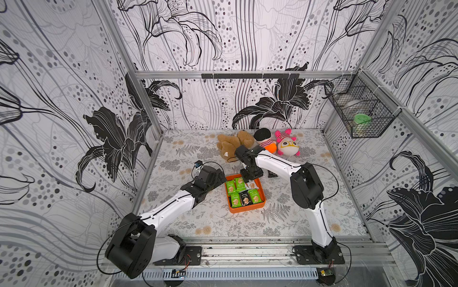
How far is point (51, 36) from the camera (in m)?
0.521
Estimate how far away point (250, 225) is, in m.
0.840
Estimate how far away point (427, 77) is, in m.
0.620
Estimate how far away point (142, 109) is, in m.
1.062
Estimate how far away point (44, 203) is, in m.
0.516
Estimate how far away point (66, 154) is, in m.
0.579
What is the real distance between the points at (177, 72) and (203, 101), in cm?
22.2
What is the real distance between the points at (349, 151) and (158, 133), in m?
1.257
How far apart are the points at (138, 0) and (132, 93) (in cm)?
41.9
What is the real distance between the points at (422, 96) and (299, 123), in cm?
64.1
